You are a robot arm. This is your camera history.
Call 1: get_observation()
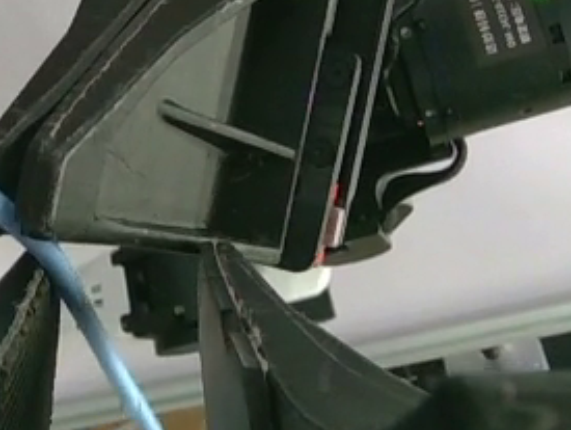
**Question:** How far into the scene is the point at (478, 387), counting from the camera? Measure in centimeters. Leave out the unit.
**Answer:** 3.7

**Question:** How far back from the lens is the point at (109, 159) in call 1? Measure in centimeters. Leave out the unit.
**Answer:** 13.0

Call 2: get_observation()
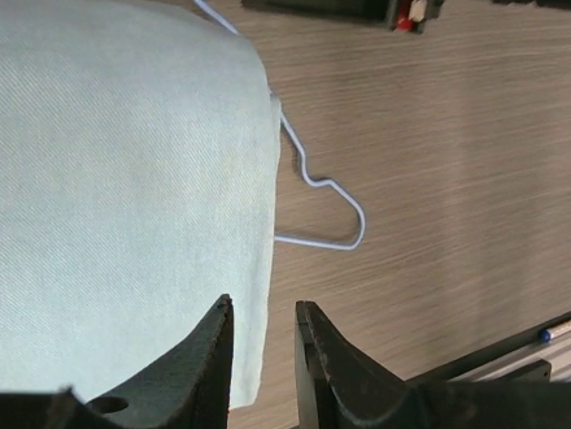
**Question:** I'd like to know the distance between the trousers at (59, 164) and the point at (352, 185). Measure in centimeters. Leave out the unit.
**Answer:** 23.2

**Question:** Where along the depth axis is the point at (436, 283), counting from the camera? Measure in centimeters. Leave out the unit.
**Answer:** 46.5

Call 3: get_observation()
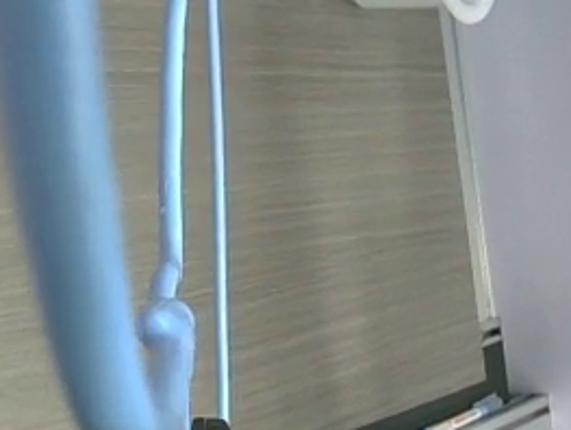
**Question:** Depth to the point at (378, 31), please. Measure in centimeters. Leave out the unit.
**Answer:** 77.4

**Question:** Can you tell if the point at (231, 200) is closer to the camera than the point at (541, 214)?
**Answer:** Yes.

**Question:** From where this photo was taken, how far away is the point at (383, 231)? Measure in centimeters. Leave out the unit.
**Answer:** 74.6

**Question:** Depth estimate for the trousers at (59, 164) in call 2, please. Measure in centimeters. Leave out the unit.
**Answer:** 20.8

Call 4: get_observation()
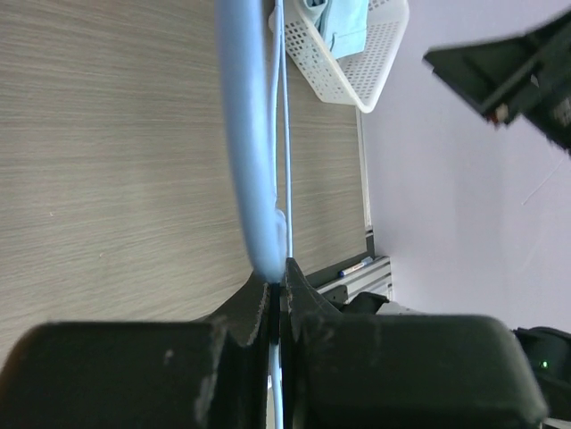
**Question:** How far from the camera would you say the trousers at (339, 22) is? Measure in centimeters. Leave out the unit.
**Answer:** 66.5

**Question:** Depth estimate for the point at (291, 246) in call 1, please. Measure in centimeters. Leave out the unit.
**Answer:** 18.2

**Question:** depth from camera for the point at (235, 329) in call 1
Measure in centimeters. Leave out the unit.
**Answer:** 9.5

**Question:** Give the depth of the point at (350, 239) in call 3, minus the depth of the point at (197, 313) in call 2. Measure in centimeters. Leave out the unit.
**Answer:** 43.4

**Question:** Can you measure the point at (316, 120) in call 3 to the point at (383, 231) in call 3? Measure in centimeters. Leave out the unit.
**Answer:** 11.6

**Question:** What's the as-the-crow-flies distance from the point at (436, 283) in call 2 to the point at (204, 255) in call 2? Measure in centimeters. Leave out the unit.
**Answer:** 27.3

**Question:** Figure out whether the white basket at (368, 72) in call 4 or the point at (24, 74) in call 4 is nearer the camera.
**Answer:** point at (24, 74) in call 4

